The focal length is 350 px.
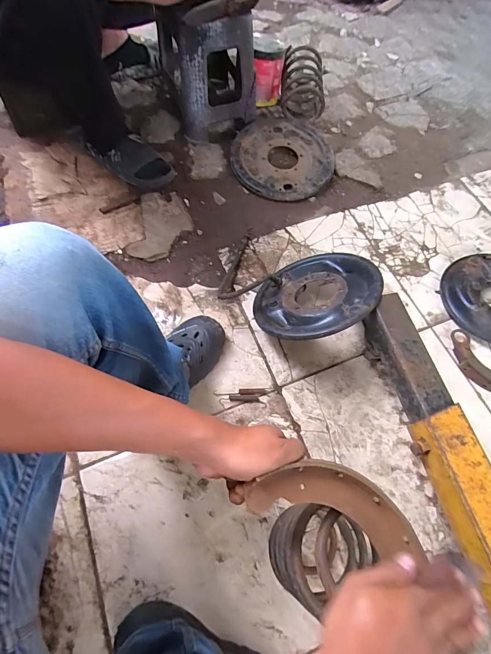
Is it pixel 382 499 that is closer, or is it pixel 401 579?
pixel 401 579

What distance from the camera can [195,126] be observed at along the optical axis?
1037mm

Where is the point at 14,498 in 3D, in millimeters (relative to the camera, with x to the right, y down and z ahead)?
(-200, 148, 322)

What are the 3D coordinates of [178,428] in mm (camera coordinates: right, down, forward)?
(-59, 89, 319)

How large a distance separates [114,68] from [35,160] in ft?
1.453

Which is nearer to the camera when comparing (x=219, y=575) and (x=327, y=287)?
(x=219, y=575)

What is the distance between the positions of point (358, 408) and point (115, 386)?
56.0 cm

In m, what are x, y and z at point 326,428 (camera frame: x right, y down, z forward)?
(0.165, 0.204, 0.715)

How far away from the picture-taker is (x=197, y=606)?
58.7 cm

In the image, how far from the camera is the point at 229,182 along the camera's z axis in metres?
0.995

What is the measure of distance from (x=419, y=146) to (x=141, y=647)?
1.350m

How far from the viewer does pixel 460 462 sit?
53.0cm

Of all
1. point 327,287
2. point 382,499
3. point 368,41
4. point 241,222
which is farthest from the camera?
point 368,41

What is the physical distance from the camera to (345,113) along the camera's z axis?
1.163 m

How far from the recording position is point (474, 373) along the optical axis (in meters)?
0.746

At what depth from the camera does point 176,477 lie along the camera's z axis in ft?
2.178

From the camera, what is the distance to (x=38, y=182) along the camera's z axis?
919 mm

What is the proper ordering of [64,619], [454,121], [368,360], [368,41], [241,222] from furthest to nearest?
[368,41] > [454,121] > [241,222] > [368,360] > [64,619]

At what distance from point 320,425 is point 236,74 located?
1125mm

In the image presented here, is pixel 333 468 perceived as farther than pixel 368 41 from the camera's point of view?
No

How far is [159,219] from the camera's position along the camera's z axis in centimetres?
91.0

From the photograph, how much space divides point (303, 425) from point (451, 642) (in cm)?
42.6

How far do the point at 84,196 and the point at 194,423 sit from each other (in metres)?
0.815
